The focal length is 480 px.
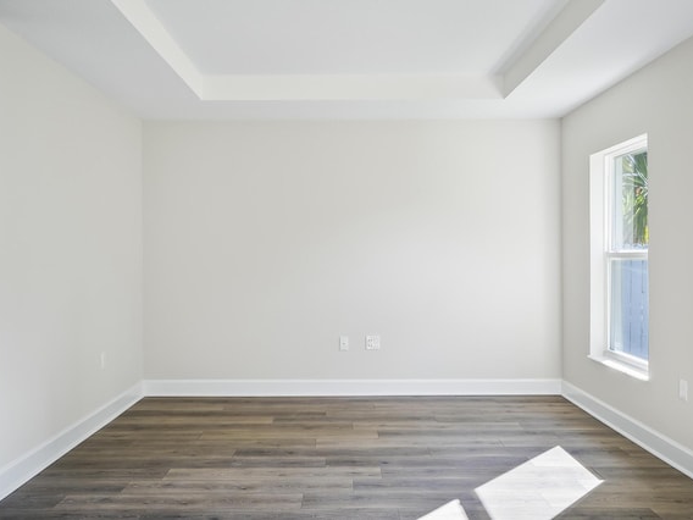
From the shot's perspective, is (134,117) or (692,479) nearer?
(692,479)

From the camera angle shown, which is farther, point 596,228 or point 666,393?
point 596,228

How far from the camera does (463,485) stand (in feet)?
8.67

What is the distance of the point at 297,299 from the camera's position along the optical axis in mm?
4341

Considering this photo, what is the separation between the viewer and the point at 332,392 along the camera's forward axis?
432 centimetres

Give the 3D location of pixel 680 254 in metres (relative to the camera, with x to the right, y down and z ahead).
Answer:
(1.93, -0.03, 2.83)

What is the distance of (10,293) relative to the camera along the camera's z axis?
101 inches

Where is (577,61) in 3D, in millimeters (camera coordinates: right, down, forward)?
(1439, -1234, 3030)

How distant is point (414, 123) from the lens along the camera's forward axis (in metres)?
4.34

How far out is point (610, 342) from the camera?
3813 millimetres

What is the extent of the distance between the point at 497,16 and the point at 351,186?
1.88 m

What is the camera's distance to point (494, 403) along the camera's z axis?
160 inches

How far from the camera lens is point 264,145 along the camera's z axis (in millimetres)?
4337

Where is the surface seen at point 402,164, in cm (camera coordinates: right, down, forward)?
(50, -86, 435)

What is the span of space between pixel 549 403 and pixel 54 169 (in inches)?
161

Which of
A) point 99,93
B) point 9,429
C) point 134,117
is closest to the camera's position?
point 9,429

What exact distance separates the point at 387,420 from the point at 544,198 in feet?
7.85

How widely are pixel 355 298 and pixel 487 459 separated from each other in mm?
1811

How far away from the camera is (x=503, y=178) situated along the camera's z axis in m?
4.35

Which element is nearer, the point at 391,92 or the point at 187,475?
the point at 187,475

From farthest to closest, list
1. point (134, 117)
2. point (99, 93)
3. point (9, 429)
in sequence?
point (134, 117), point (99, 93), point (9, 429)

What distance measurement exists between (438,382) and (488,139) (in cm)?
222

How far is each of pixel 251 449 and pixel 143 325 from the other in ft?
6.02
